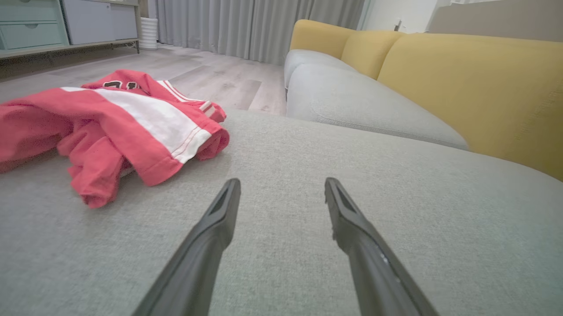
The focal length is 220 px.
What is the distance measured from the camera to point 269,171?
0.25 metres

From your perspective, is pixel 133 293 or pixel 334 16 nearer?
pixel 133 293

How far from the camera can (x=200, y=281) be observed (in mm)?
61

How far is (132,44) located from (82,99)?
325.5cm

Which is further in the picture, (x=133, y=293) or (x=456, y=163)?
(x=456, y=163)

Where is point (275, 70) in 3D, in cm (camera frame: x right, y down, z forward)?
(-8.2, -133.8, 294.9)

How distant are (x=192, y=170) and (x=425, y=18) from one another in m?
2.13

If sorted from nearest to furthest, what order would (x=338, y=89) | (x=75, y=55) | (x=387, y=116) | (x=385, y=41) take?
(x=387, y=116), (x=338, y=89), (x=385, y=41), (x=75, y=55)

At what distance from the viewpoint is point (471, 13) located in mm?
1165

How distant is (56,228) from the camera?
0.16 meters

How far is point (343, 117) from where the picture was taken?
24.74 inches

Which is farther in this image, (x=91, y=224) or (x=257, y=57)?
(x=257, y=57)

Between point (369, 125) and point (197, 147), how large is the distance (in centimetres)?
54.2

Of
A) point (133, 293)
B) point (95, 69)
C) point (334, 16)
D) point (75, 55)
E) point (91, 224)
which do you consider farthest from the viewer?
point (334, 16)

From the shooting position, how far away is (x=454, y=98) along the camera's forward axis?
818 mm

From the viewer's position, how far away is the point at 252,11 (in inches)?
121.90

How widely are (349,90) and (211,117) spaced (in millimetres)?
676

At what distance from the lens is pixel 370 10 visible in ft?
9.00

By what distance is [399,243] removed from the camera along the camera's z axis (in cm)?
19.8

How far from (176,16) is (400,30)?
309.2cm

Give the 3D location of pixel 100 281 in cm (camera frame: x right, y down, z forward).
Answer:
(-12.0, 7.6, 13.7)

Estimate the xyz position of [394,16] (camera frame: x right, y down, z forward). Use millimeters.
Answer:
(1124, -1509, 2080)

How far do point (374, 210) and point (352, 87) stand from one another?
0.78 m
